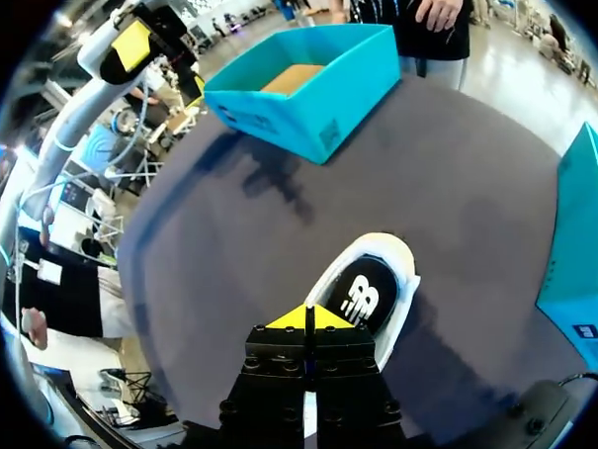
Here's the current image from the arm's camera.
The estimated depth of the point at (136, 226) from the camera is 22 inches.
In this photo, of the point at (153, 146) and the point at (355, 217), the one closer to the camera is the point at (355, 217).
The camera's distance to the point at (332, 56) comes out to 16 inches.
In this photo, of the point at (225, 185) and the point at (469, 125), the one closer to the camera is the point at (469, 125).
The 3D distance between the point at (332, 56) and the point at (136, 226) comes to 32 inches.
Measured from the camera, the point at (206, 123) is 24 inches away.
